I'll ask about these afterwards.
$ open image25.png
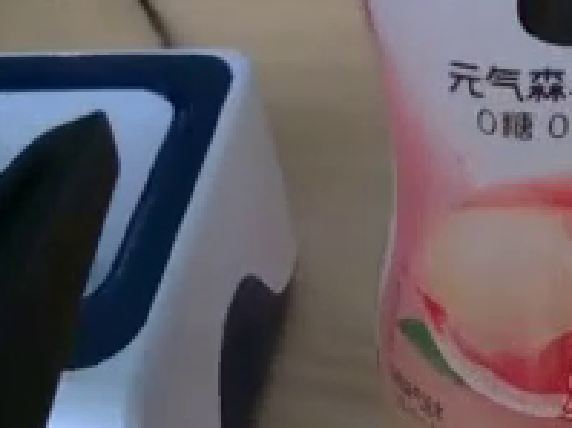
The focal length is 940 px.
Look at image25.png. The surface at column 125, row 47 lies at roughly 397 millimetres from the camera.
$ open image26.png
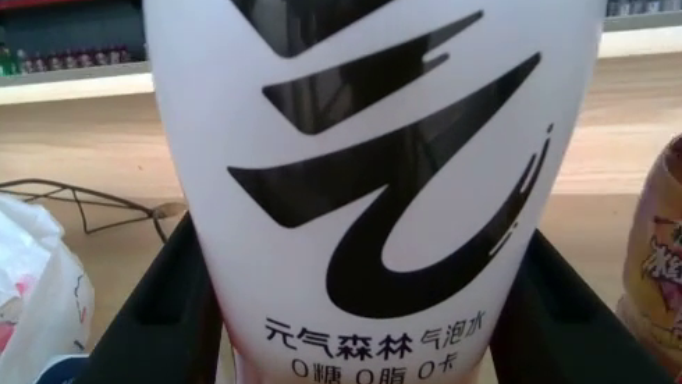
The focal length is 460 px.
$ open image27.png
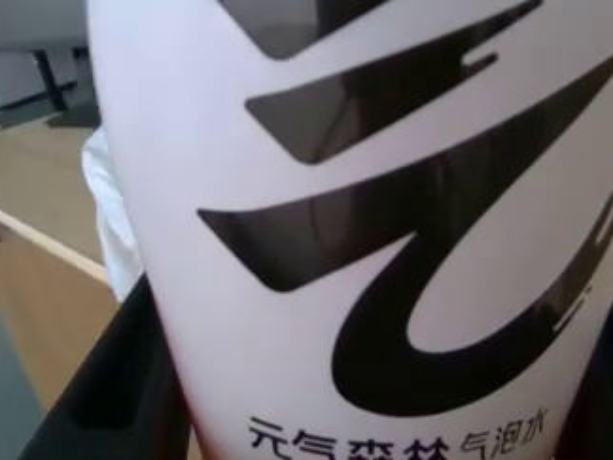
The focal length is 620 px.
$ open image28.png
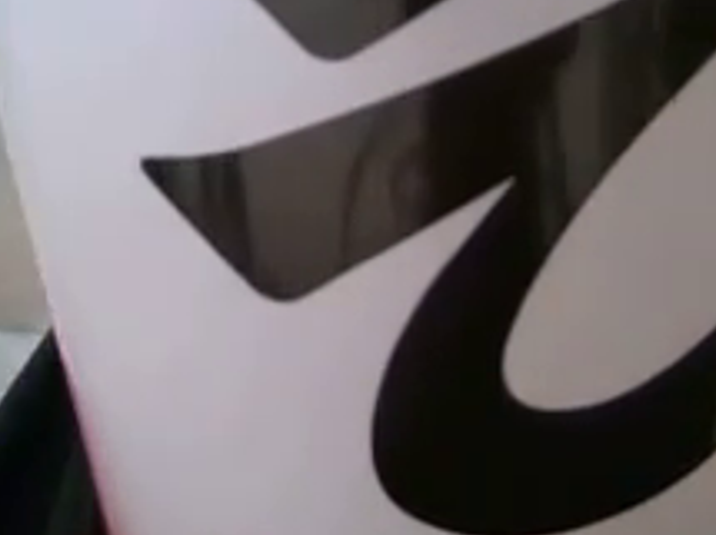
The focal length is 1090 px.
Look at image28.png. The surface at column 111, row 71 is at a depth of 63 millimetres.
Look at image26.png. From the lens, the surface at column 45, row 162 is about 607 millimetres away.
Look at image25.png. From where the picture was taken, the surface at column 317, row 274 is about 255 millimetres away.
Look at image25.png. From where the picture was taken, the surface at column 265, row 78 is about 352 millimetres away.
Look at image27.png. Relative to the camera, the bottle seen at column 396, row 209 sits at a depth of 61 millimetres.
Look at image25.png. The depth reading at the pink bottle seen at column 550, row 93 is 120 millimetres.
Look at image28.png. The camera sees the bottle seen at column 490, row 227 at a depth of 62 millimetres.
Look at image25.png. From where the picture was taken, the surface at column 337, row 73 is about 349 millimetres away.
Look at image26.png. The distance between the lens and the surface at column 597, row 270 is 364 millimetres.
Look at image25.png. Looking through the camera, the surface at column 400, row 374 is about 174 millimetres away.
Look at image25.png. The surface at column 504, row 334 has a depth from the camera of 150 millimetres.
